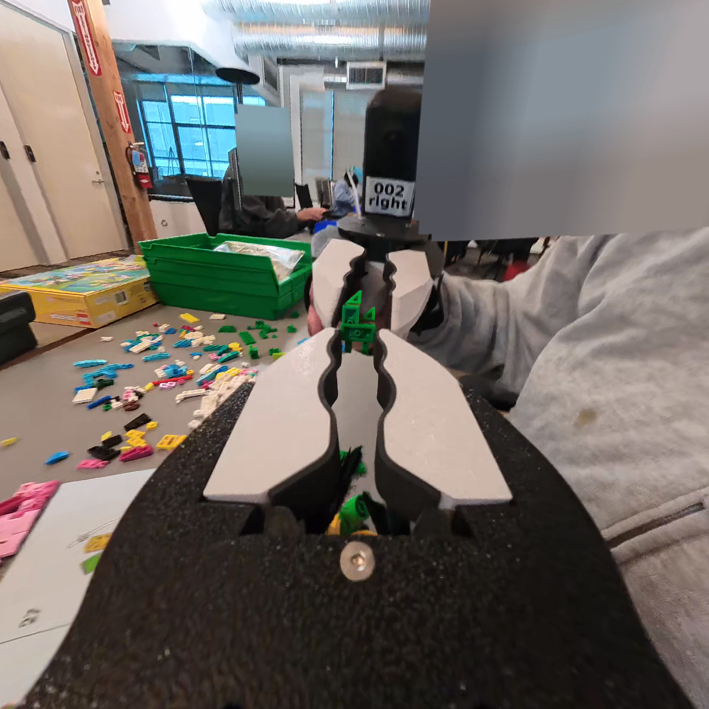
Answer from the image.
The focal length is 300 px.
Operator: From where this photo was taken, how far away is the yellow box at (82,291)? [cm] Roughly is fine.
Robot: Roughly 50 cm.
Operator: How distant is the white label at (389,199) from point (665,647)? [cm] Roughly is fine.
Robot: Roughly 30 cm.
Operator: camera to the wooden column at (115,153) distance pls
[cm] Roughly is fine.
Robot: Roughly 282 cm.
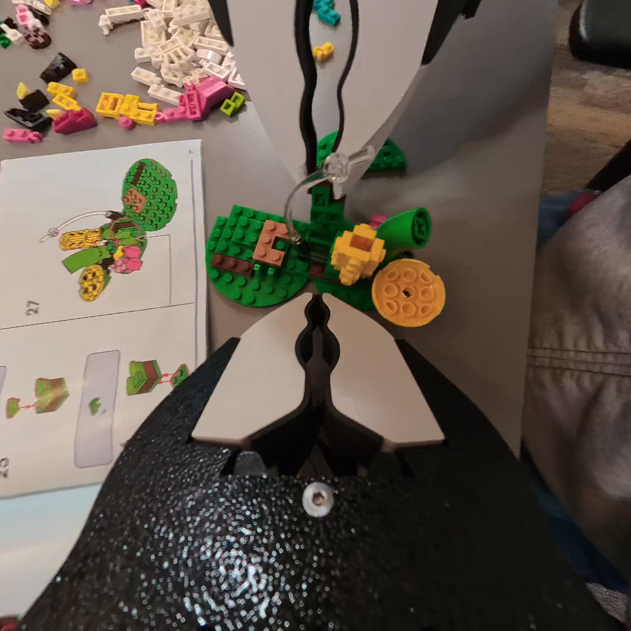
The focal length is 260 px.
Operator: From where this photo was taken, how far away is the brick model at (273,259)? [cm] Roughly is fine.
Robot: Roughly 14 cm.
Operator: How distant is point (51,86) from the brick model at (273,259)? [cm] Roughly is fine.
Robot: Roughly 20 cm.
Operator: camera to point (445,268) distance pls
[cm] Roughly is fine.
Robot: Roughly 16 cm.
